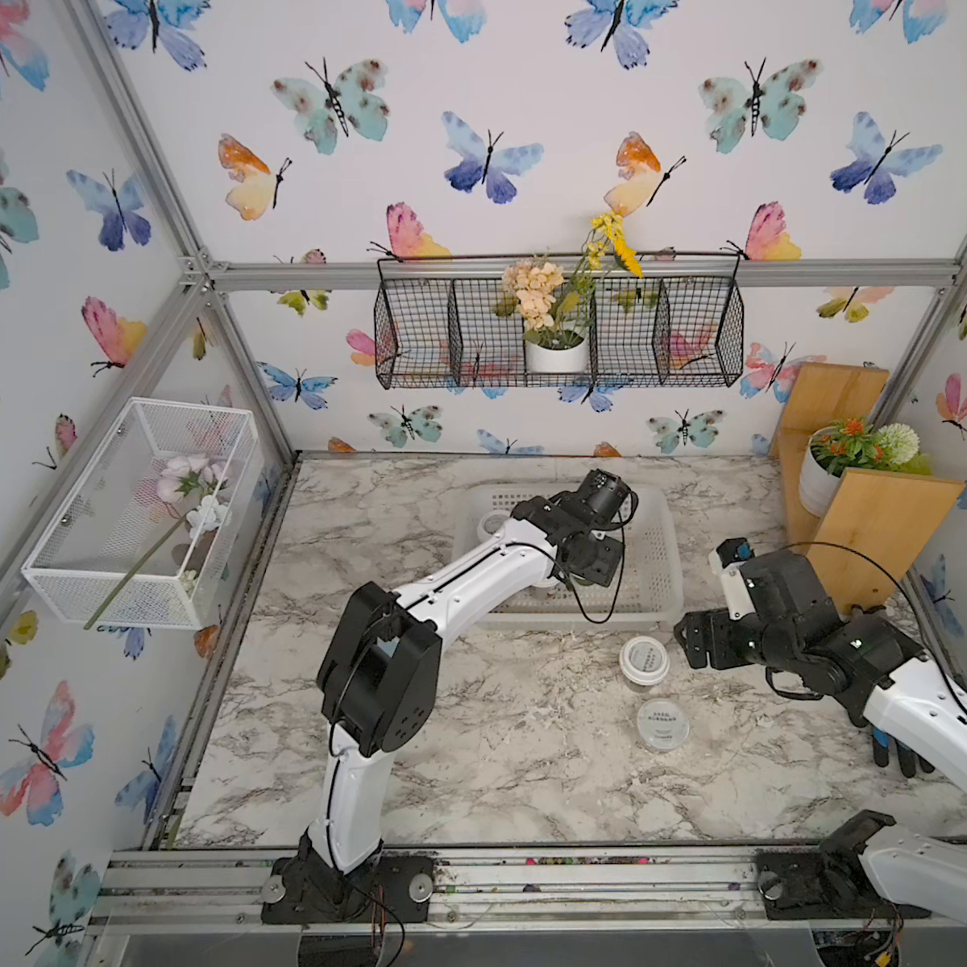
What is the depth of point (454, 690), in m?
0.921
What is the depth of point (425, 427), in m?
1.216
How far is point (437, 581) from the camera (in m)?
0.557
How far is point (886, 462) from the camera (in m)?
0.918
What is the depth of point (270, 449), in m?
1.218
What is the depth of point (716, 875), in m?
0.772
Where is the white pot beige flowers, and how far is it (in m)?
(555, 340), 0.940 m
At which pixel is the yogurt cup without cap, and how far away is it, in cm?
(663, 724), 83.5 cm
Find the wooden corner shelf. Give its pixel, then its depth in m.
(879, 525), 0.851 m
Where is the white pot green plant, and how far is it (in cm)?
(847, 443), 91.5 cm
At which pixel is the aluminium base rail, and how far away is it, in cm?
(612, 889), 76.6 cm
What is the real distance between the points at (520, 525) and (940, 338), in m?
0.847
